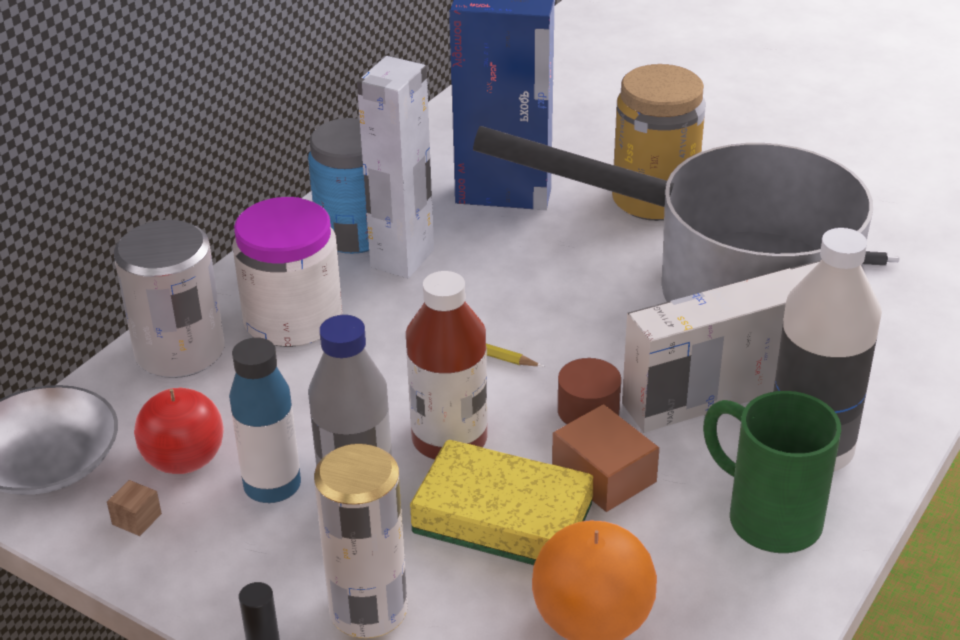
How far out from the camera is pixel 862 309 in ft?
3.379

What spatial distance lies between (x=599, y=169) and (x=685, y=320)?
0.654 ft

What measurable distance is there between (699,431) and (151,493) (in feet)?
1.361

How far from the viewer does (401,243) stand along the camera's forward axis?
1289mm

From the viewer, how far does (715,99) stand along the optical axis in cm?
154.9

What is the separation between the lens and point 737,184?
1321 millimetres

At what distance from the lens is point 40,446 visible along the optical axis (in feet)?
3.742

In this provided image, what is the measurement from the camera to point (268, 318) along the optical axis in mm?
1214

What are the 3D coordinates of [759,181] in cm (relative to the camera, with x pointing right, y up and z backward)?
(24.8, 12.3, -132.0)

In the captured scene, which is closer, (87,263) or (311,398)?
(311,398)

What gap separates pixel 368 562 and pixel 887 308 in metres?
0.552

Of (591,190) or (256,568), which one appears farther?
(591,190)

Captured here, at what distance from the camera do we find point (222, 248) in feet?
4.991

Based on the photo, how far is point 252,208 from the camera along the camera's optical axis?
4.001ft

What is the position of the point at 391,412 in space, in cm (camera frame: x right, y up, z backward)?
(-7.0, -7.3, -117.2)

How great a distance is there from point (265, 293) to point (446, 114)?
1.340 feet

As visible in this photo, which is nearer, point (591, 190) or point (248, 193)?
point (591, 190)
